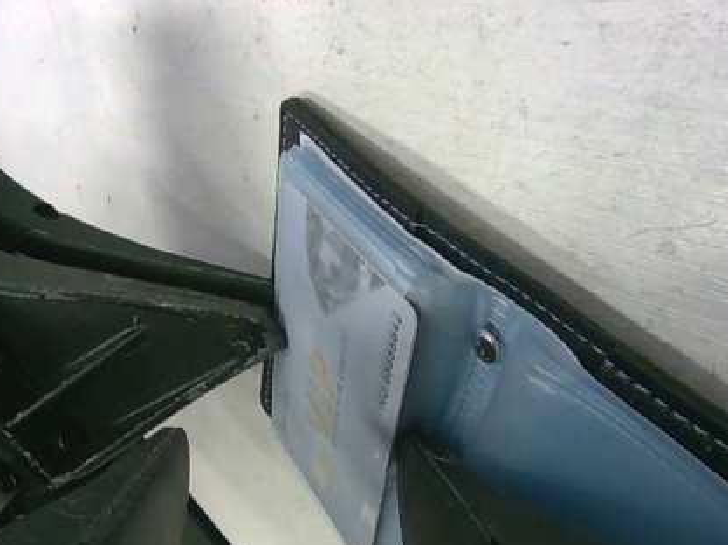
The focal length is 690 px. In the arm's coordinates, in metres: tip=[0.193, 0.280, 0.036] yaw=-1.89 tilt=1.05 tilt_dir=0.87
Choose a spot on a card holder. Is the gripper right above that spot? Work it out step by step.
Card holder: pixel (536, 399)
Spot straight below the gripper: (352, 421)
Offset right in the image ≈ 0.041 m
Offset up in the image ≈ 0.027 m
Image right, in the arm's axes = (cos(yaw), sin(yaw)) = (cos(-1.89), sin(-1.89)) = (-0.314, -0.949)
Image up, in the arm's axes = (-sin(yaw), cos(yaw)) = (0.949, -0.314)
Move = offset right × image right + offset up × image up = 0.041 × (-0.314, -0.949) + 0.027 × (0.949, -0.314) = (0.013, -0.047) m
Target = tip + move = (0.193, 0.280) + (0.013, -0.047) = (0.206, 0.233) m
Length of the move = √(0.013² + (-0.047)²) = 0.049 m
Lined up (within 0.02 m)? 0.049 ≥ 0.02, so no
